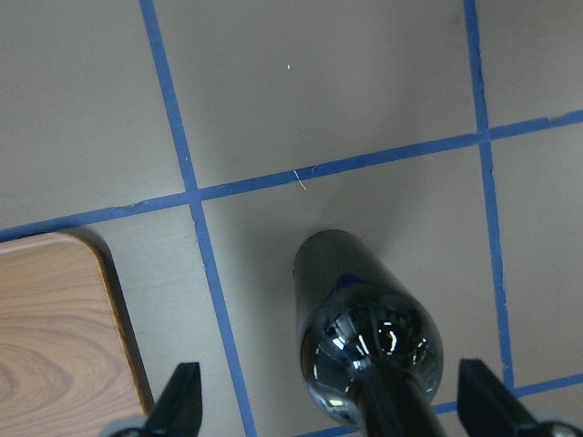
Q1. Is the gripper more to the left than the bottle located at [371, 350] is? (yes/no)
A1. yes

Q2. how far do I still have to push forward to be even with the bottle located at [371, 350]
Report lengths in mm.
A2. 15 millimetres

